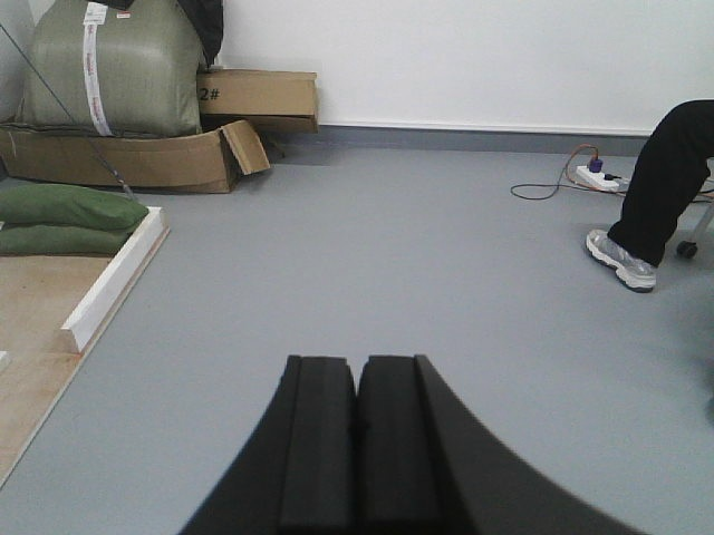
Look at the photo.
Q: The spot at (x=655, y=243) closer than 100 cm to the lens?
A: Nope
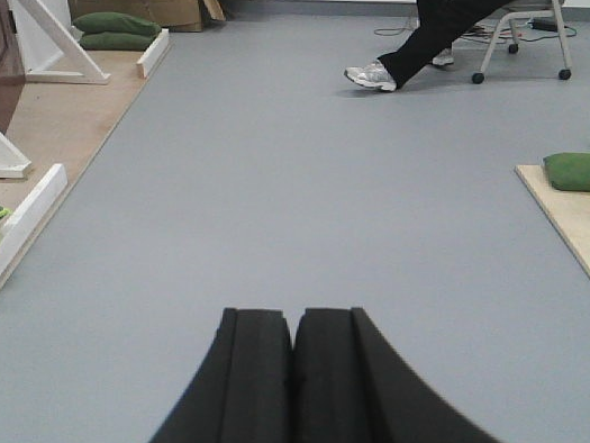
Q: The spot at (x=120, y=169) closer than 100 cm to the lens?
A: Nope
